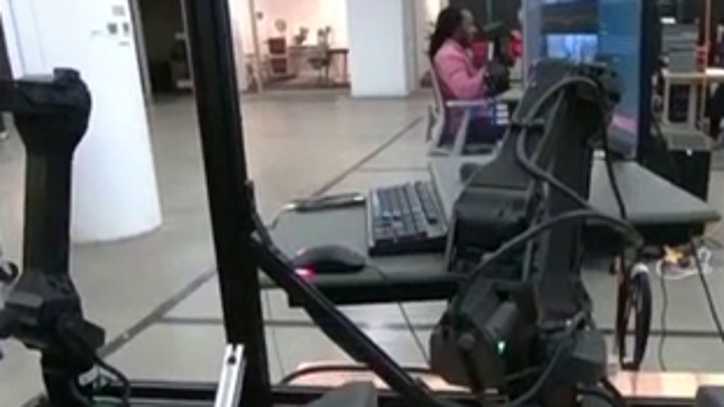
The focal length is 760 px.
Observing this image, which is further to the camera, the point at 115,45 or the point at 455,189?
the point at 115,45

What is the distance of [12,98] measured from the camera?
88.8 centimetres

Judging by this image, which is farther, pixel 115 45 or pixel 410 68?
pixel 410 68

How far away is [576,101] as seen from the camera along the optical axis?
70.4cm

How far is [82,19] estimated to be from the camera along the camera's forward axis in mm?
4020

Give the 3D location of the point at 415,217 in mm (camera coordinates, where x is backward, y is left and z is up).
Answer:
(-1424, -103, -28)

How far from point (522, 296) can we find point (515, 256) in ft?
0.109

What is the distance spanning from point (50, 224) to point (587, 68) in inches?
24.77

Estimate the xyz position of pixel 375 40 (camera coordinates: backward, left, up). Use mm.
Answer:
(-5806, -127, 1192)

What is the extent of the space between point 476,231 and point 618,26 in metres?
0.571

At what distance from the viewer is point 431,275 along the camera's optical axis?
1223mm

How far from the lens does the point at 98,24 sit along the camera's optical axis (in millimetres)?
4050

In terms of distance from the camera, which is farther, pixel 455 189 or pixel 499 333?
pixel 455 189

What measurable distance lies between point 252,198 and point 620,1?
0.582 m

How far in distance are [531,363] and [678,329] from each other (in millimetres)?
2778

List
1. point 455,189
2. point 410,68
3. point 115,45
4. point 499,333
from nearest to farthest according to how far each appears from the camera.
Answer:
1. point 499,333
2. point 455,189
3. point 115,45
4. point 410,68

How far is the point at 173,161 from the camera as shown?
5.799 metres

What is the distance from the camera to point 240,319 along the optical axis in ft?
2.881

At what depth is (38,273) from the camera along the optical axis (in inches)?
37.03

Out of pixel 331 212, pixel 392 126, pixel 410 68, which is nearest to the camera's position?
pixel 331 212

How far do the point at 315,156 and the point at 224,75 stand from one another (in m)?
3.804

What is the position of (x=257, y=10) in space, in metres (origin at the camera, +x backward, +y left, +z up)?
(-5.916, 0.739, 1.403)

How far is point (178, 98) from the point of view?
20.645ft
